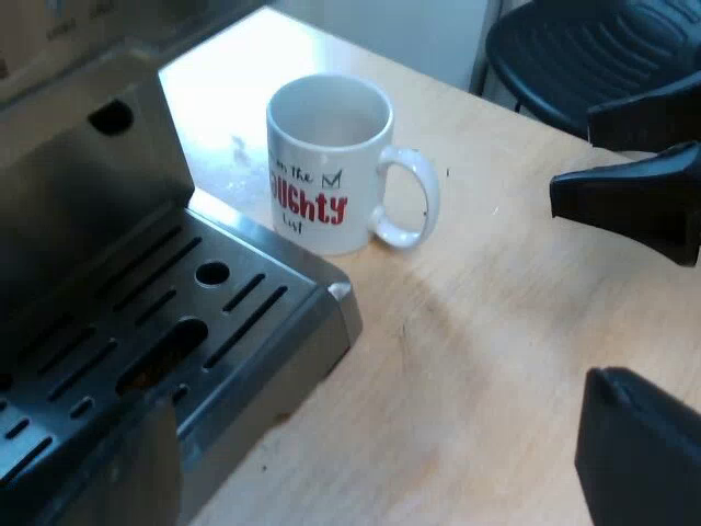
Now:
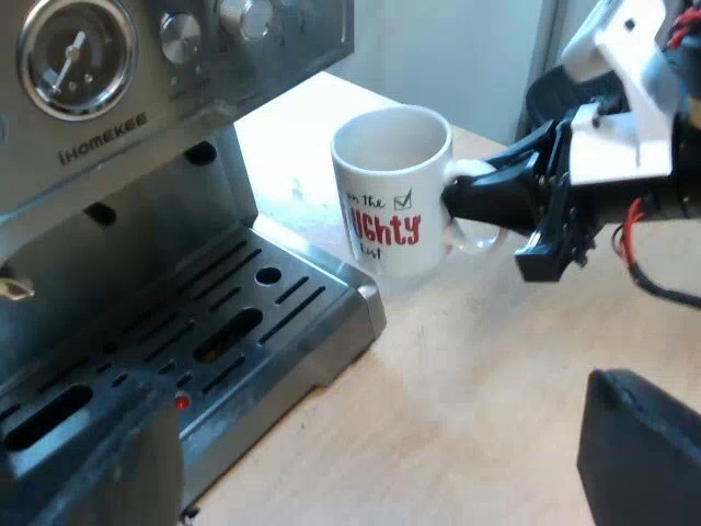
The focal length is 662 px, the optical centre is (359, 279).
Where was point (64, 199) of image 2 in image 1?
out of view
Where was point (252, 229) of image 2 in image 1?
[188, 210]
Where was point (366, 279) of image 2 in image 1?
[337, 275]
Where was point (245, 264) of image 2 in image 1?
[181, 259]
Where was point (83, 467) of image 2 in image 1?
on the gripper
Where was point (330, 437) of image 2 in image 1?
[299, 479]
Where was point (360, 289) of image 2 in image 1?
[331, 288]
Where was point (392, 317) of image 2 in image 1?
[367, 316]
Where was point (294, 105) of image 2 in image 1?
[230, 50]
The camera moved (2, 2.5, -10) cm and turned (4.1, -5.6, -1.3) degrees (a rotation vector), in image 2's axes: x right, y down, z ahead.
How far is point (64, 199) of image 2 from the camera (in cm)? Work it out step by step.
In image 1: out of view, so can't triangulate
Estimated depth ≈ 25.3 cm
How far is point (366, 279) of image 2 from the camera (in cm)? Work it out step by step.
In image 1: (337, 275)
Lens distortion: small
Corrected for the turn = (337, 275) rotated by (-4.1, 5.6, 1.3) degrees = (401, 323)
Shift in y = 323 - 279 = 44 px
Pixels from centre = 323 - 279 = 44 px
Depth = (focal length * move down - pixels from centre * move ahead) / shift = (662 * 2.5 - 44 * (-10)) / 44 = (1655 - (-440)) / 44 = 2095 / 44 = 47.6 cm
